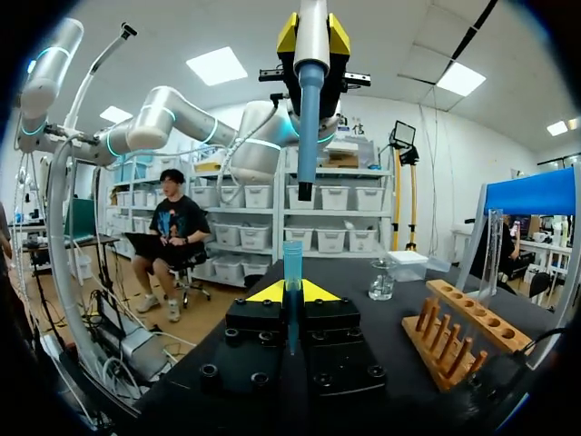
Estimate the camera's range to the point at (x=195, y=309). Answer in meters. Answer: approximately 1.465 m
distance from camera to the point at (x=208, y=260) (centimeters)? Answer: approximately 204.2 cm
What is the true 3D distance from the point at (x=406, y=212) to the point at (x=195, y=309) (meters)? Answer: approximately 2.619 m
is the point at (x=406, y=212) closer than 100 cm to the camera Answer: no
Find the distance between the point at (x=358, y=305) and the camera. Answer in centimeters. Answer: approximately 36.2 cm
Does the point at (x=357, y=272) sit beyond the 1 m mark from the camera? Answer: no
